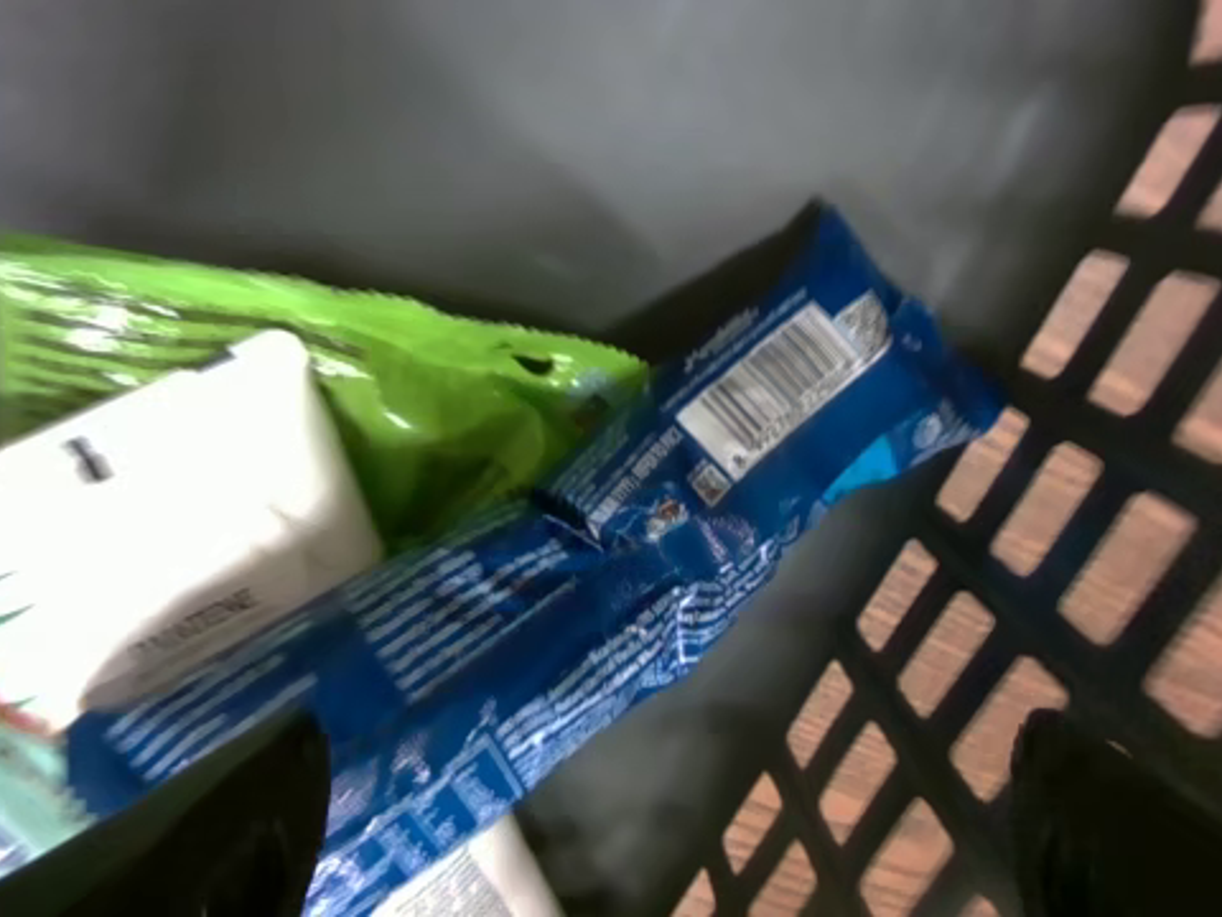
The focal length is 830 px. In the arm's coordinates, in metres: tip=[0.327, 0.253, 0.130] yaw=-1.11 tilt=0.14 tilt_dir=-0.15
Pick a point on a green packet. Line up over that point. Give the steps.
Green packet: pixel (467, 398)
Where the gripper would land: (627, 530)
Error right in the picture ≈ -0.031 m
Error up in the picture ≈ 0.020 m
Picture right, in the arm's axes = (cos(yaw), sin(yaw)) = (cos(-1.11), sin(-1.11)) = (0.445, -0.896)
Picture up, in the arm's axes = (-sin(yaw), cos(yaw)) = (0.896, 0.445)
Move = error right × picture right + error up × picture up = -0.031 × (0.445, -0.896) + 0.020 × (0.896, 0.445) = (0.004, 0.037) m
Target = tip + move = (0.327, 0.253) + (0.004, 0.037) = (0.331, 0.290) m
Distance to move = √(0.004² + 0.037²) = 0.037 m
Lined up before the move (within 0.02 m)? 0.037 ≥ 0.02, so no
